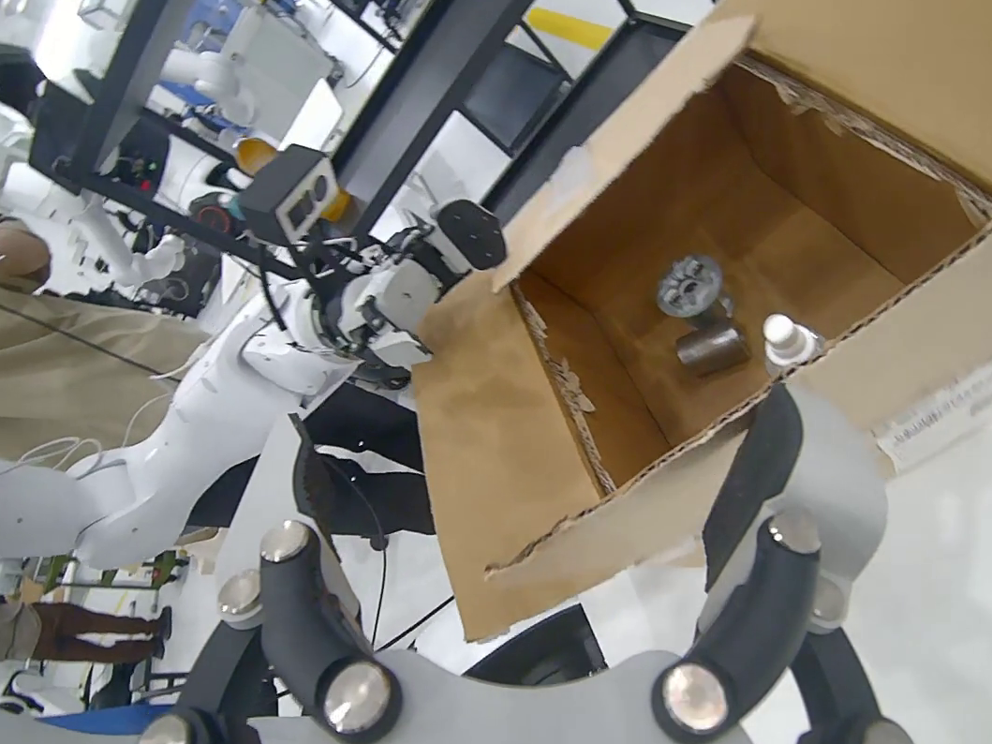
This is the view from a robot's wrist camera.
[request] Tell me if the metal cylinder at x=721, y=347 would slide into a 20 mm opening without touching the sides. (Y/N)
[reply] N
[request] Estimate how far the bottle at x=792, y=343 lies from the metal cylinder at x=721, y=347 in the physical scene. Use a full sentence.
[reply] The direct distance between the metal cylinder at x=721, y=347 and the bottle at x=792, y=343 works out to 121 mm.
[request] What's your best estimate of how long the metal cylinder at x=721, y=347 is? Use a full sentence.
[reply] End to end, the metal cylinder at x=721, y=347 spans about 57 mm.
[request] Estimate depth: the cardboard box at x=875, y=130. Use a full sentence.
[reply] The range from the camera to the cardboard box at x=875, y=130 is 219 mm.
